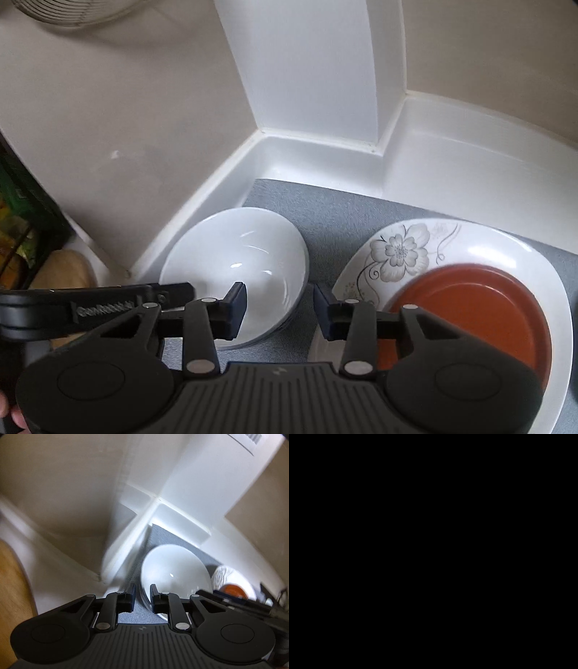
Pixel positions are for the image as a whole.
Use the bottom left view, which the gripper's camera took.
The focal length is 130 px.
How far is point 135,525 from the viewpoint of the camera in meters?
0.195

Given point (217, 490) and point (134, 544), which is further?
point (217, 490)

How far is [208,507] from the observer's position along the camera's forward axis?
0.245 meters

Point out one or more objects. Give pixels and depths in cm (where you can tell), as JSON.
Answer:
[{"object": "brown plate", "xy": [233, 589], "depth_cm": 26.1}, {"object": "white floral plate", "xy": [233, 576], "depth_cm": 26.9}, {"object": "white bowl", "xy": [173, 571], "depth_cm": 18.6}, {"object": "wooden board", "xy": [13, 587]}]

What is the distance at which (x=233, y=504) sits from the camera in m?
0.217

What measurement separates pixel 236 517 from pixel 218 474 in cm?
23.9

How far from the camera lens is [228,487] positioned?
0.195m

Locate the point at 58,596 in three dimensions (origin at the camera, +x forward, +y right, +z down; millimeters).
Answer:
(150, -115, 55)

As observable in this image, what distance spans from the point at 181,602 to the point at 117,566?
0.292 feet

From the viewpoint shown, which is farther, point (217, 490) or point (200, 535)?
point (200, 535)

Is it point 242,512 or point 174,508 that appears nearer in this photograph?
point 174,508

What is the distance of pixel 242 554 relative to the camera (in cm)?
40.7

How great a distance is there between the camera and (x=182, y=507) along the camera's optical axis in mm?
267

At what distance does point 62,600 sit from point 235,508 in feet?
1.583

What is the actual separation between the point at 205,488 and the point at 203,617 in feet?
0.779

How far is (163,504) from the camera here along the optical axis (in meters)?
0.265

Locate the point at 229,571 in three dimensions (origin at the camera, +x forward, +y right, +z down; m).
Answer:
(0.264, 0.195, 0.036)

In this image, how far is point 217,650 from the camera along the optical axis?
0.040 metres
